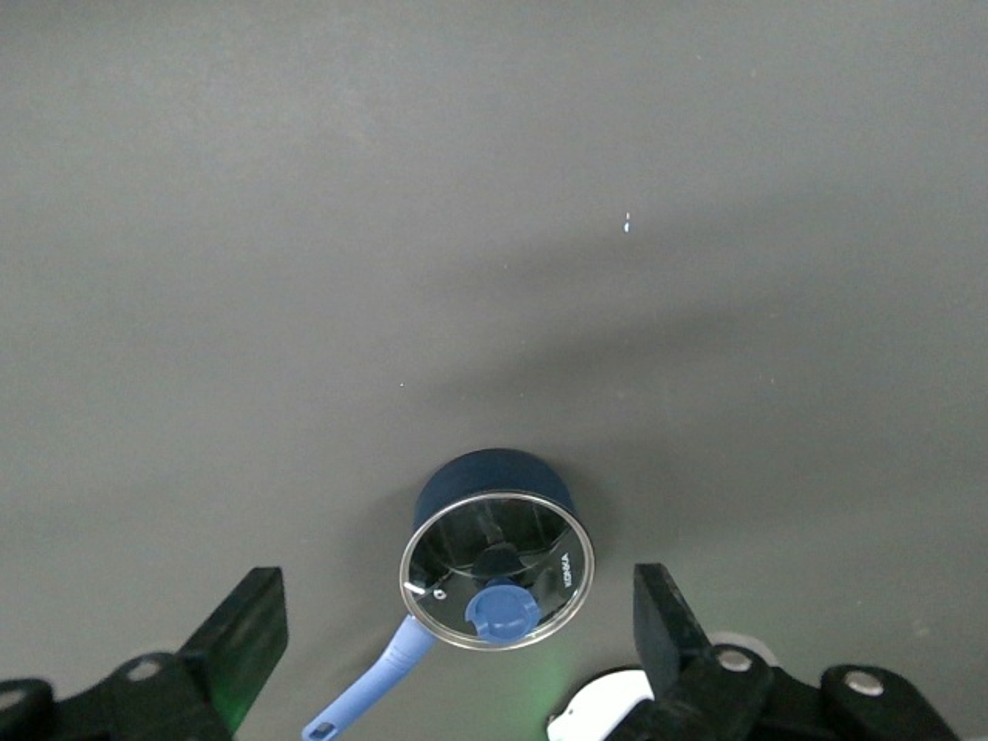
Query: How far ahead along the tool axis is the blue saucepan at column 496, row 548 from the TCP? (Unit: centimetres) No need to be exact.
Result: 37
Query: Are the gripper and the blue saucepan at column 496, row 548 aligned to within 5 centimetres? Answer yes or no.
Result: No.
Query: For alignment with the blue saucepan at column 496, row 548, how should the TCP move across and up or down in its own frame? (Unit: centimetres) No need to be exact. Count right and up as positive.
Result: [1, -13]
